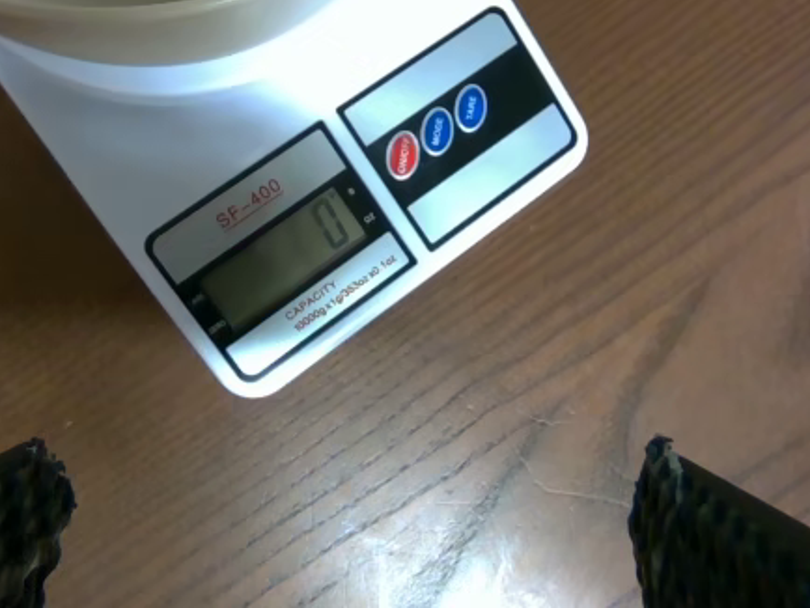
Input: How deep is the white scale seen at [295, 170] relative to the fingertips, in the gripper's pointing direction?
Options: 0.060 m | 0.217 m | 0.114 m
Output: 0.114 m
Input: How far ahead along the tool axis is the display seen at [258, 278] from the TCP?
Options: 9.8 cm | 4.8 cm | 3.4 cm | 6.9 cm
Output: 9.8 cm
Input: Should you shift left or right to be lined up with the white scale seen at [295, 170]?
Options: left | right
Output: left
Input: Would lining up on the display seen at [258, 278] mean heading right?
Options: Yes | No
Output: No
